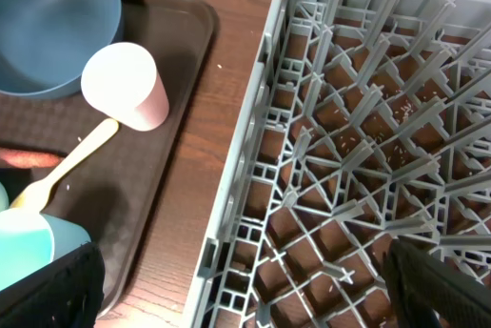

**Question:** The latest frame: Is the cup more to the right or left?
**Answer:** Left

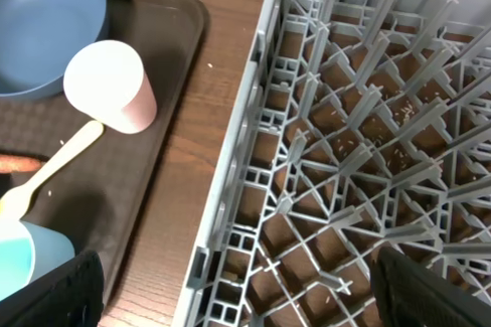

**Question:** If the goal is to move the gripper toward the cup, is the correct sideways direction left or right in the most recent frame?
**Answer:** Left

